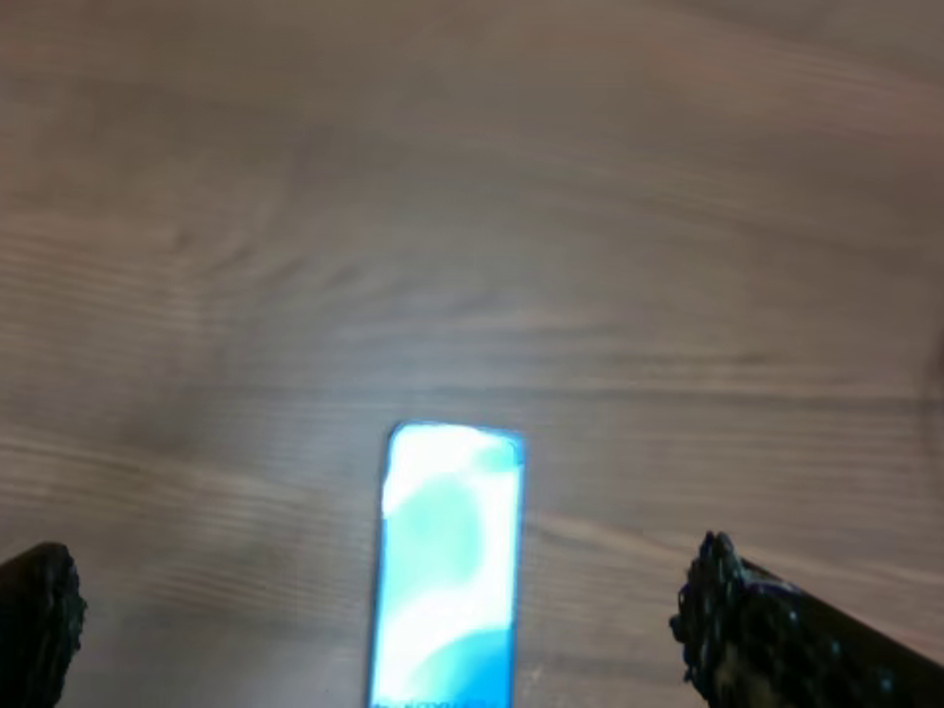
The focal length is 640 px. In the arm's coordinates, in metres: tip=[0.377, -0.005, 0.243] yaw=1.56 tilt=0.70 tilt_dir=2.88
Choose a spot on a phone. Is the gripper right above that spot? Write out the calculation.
Phone: pixel (445, 600)
Going straight down, the gripper lands at: (291, 520)
Offset right in the image ≈ 0.081 m
Offset up in the image ≈ -0.041 m
Image right, in the arm's axes = (cos(yaw), sin(yaw)) = (cos(1.56), sin(1.56)) = (0.011, 1.000)
Image up, in the arm's axes = (-sin(yaw), cos(yaw)) = (-1.000, 0.011)
Move = offset right × image right + offset up × image up = 0.081 × (0.011, 1.000) + (-0.041) × (-1.000, 0.011) = (0.042, 0.081) m
Target = tip + move = (0.377, -0.005) + (0.042, 0.081) = (0.419, 0.076) m
Distance to move = √(0.042² + 0.081²) = 0.091 m
Lined up (within 0.02 m)? 0.091 ≥ 0.02, so no
